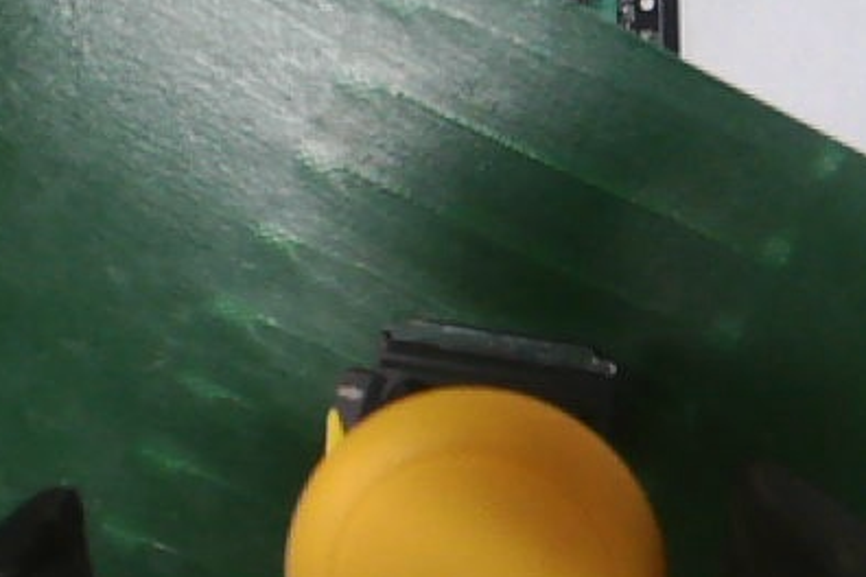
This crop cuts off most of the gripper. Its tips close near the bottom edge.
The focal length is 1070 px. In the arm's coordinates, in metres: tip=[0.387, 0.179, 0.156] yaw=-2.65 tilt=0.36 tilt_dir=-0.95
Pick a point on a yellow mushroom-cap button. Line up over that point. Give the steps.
Yellow mushroom-cap button: at (480, 567)
Spot straight below the gripper: (425, 562)
Offset right in the picture ≈ 0.006 m
Offset up in the picture ≈ 0.003 m
Picture right, in the arm's axes = (cos(yaw), sin(yaw)) = (cos(-2.65), sin(-2.65)) = (-0.882, -0.472)
Picture up, in the arm's axes = (-sin(yaw), cos(yaw)) = (0.472, -0.882)
Move = offset right * picture right + offset up * picture up = 0.006 * (-0.882, -0.472) + 0.003 * (0.472, -0.882) = (-0.004, -0.005) m
Target = tip + move = (0.387, 0.179) + (-0.004, -0.005) = (0.383, 0.174) m
Length of the move = sqrt((-0.004)^2 + (-0.005)^2) = 0.006 m
Already lined up (within 0.02 m)? 0.006 < 0.02, so yes
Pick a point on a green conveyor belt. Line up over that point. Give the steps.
Green conveyor belt: at (106, 112)
Spot straight below the gripper: (425, 562)
Offset right in the picture ≈ -0.056 m
Offset up in the picture ≈ 0.059 m
Picture right, in the arm's axes = (cos(yaw), sin(yaw)) = (cos(-2.65), sin(-2.65)) = (-0.882, -0.472)
Picture up, in the arm's axes = (-sin(yaw), cos(yaw)) = (0.472, -0.882)
Move = offset right * picture right + offset up * picture up = -0.056 * (-0.882, -0.472) + 0.059 * (0.472, -0.882) = (0.077, -0.026) m
Target = tip + move = (0.387, 0.179) + (0.077, -0.026) = (0.464, 0.153) m
Length of the move = sqrt(0.077^2 + (-0.026)^2) = 0.081 m
Already lined up (within 0.02 m)? 0.081 >= 0.02, so no
